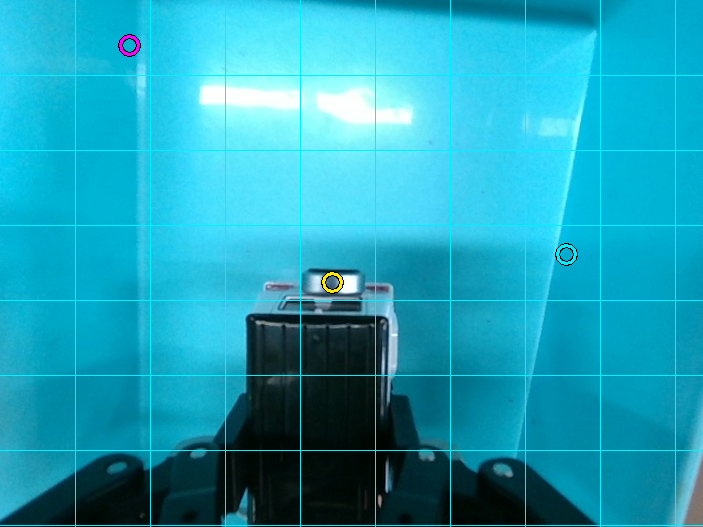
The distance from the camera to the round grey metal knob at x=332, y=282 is 14 centimetres.
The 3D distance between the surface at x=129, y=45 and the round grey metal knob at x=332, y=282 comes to 15 centimetres.
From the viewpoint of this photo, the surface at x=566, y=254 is 21 centimetres away.
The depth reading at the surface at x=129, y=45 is 19 centimetres.
